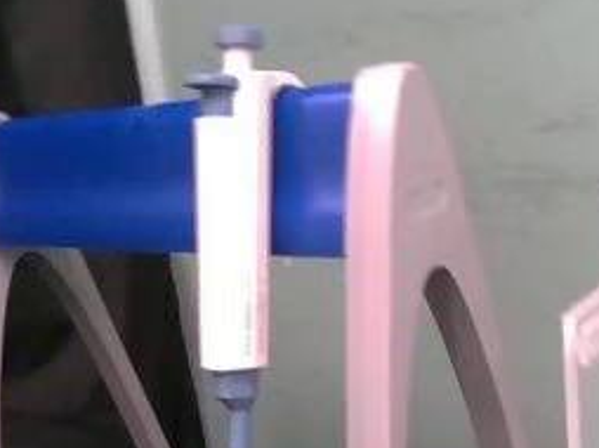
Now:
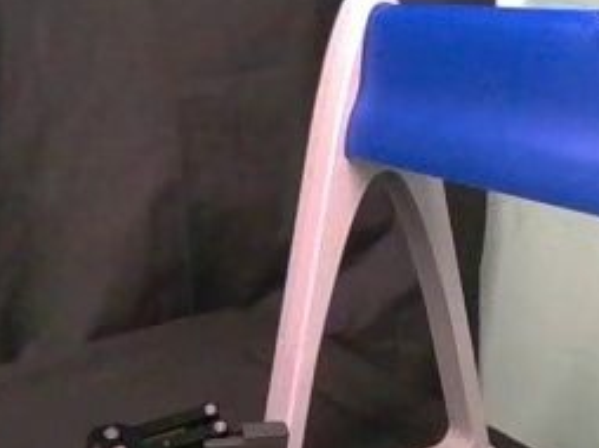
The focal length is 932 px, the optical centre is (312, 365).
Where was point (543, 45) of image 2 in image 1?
[107, 136]
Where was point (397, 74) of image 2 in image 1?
[14, 173]
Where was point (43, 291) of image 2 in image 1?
out of view
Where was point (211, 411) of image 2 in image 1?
out of view
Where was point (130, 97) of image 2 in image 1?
out of view
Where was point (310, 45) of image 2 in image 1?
out of view
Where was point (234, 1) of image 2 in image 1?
out of view
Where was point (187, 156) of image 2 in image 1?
out of view
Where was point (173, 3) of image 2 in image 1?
out of view
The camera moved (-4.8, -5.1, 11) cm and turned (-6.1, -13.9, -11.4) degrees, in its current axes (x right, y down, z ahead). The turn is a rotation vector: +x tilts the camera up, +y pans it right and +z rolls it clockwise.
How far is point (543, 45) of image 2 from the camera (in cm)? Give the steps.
Same point in image 1: (107, 136)
Lens distortion: small
Corrected for the turn = (107, 136) rotated by (6.1, 13.9, 11.4) degrees = (392, 18)
Parallax in x = 392 - 543 = -151 px
Pixels from centre = 392 - 312 = 80 px
Depth = (focal length * move right - pixels from centre * move ahead) / parallax = (932 * (-4.8) - 80 * 11) / (-151) = (-4473.6 - 880) / (-151) = -5353.6 / (-151) = 35.5 cm
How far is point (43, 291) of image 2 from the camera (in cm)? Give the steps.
Same point in image 1: out of view, so can't triangulate
Depth by eye ~ 75.4 cm
